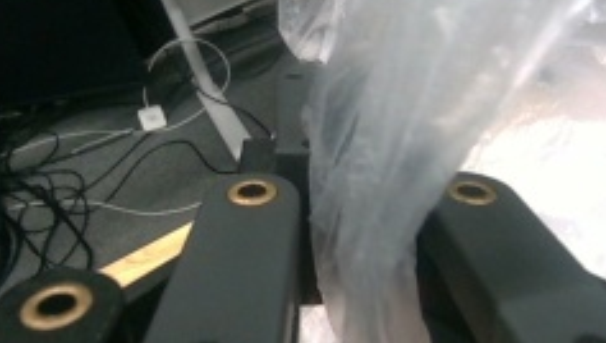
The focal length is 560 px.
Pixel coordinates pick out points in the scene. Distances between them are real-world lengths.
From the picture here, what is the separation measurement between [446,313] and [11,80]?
73.17 inches

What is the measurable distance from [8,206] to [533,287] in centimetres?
172.5

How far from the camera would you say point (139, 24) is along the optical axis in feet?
5.08

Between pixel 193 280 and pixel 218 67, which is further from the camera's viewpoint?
pixel 218 67

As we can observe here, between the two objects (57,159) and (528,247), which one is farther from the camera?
(57,159)

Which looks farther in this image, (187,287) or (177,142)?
(177,142)

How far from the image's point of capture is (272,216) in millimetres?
75

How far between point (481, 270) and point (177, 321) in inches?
1.40

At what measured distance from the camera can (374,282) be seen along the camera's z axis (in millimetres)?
86

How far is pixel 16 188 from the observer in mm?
1608

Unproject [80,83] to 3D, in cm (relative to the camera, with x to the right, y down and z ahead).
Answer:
(-68.4, -27.2, 169.1)

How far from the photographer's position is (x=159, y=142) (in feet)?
5.30

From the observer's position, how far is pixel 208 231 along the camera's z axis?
0.07m

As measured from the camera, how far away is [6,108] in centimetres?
174.8

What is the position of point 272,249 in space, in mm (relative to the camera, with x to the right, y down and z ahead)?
(-4, 10, 69)

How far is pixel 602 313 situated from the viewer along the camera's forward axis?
0.06m

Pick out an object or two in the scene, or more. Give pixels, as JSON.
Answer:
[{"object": "bag", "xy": [425, 95]}]

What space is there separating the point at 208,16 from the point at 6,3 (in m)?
0.54
